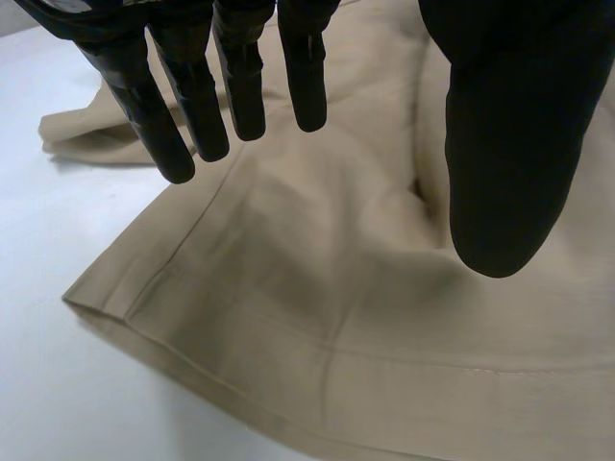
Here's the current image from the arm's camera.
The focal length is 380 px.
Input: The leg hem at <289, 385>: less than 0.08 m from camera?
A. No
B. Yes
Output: A
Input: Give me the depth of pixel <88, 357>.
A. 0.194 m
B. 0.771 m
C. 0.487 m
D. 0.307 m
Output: A
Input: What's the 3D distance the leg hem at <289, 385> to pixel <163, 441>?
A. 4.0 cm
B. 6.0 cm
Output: B
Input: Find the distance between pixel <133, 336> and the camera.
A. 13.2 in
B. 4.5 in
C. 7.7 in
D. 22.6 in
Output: C
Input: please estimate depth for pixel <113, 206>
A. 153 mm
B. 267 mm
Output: B
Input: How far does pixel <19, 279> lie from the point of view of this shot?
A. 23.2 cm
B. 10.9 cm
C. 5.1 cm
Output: A
